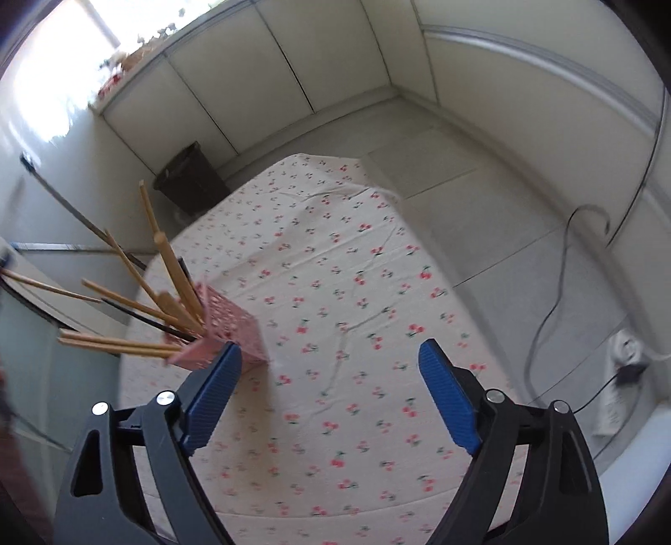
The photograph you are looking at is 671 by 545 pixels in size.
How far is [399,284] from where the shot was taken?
10.93 inches

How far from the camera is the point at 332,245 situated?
1.119ft

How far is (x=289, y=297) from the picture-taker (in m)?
0.326

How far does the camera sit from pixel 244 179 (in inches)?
43.19

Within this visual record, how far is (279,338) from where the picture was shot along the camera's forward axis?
300 millimetres

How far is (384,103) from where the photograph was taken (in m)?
1.030

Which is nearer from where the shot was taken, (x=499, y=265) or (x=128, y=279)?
(x=499, y=265)

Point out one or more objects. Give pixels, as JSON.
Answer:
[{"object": "pink perforated holder", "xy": [229, 336]}]

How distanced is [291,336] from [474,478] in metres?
0.270

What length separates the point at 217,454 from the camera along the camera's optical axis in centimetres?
24.6

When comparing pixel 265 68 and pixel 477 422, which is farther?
pixel 265 68

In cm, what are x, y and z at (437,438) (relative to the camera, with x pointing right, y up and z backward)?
(9.6, -14.5, -18.5)

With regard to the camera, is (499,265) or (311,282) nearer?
(311,282)

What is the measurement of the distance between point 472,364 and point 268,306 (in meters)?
0.251

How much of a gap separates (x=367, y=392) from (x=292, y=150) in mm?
1110

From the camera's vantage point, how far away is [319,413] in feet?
0.781

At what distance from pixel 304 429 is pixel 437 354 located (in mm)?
200

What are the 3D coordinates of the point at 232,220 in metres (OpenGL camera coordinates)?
(-0.186, 0.108, -0.457)
